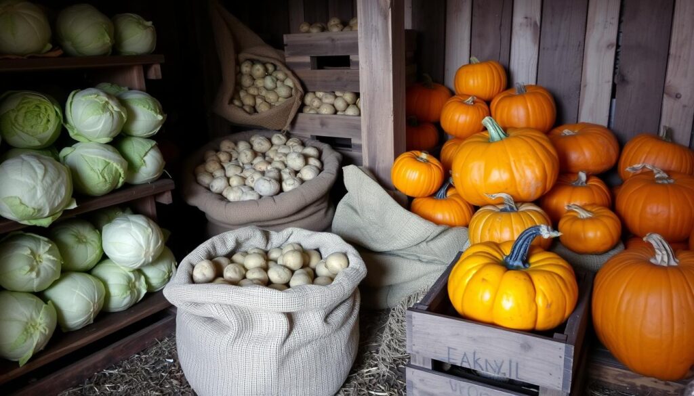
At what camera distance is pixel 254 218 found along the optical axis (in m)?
2.49

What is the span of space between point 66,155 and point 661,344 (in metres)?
2.10

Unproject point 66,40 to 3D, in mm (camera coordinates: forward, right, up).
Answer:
(1949, -1046, 586)

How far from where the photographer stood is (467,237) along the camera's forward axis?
7.63 feet

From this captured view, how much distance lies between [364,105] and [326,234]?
2.48 feet

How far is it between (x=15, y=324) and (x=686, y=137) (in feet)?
9.59

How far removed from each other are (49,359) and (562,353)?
171cm

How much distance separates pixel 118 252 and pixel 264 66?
1.57m

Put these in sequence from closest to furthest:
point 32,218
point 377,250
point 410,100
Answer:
point 32,218
point 377,250
point 410,100

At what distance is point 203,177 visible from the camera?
9.03 ft

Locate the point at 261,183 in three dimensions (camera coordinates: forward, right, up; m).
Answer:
(2.59, -0.42, 0.07)

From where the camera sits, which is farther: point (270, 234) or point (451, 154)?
point (451, 154)

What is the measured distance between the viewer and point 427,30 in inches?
119

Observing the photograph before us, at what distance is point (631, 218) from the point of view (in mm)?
2129

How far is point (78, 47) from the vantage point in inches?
76.2

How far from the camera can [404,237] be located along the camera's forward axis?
7.54 ft

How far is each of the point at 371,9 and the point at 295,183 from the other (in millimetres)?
898

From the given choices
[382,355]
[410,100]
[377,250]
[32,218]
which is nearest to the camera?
[32,218]

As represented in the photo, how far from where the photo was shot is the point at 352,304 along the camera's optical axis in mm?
1847

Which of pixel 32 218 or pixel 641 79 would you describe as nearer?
pixel 32 218

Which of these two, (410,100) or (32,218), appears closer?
(32,218)

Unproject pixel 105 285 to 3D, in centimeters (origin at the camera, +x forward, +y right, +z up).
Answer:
(205, -95, -34)

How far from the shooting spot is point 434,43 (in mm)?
3045
